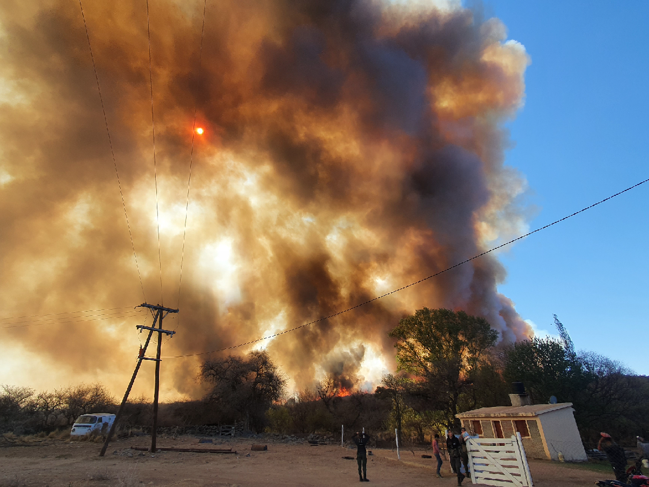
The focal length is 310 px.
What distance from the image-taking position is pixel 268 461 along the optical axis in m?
18.4

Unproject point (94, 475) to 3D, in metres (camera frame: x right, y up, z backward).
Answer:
(-8.15, -8.24, -11.06)

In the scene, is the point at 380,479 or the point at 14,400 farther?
the point at 14,400

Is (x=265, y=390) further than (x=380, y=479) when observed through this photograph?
Yes

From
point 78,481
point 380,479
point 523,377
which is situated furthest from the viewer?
point 523,377

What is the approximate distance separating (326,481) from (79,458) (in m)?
15.2

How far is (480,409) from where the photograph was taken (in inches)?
958

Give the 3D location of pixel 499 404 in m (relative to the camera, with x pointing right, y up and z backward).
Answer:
(17.68, -16.26, -31.44)

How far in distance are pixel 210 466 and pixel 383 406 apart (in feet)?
152

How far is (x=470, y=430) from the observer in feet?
75.1

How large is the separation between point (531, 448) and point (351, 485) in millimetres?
14940

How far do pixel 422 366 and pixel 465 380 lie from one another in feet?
17.8

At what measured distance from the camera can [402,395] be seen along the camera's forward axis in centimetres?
3431

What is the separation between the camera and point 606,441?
30.1 ft

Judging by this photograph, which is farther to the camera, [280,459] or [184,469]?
[280,459]

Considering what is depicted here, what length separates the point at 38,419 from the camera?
40.1 metres

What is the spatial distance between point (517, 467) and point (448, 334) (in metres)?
28.9

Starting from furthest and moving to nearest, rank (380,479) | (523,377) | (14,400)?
(14,400)
(523,377)
(380,479)

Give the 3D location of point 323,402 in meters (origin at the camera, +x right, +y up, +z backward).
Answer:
(-0.11, -26.66, -52.38)

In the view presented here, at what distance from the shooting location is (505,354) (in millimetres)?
38156

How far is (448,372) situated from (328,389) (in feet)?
100

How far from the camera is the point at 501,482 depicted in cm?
1075

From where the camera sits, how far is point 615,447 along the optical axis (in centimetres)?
898
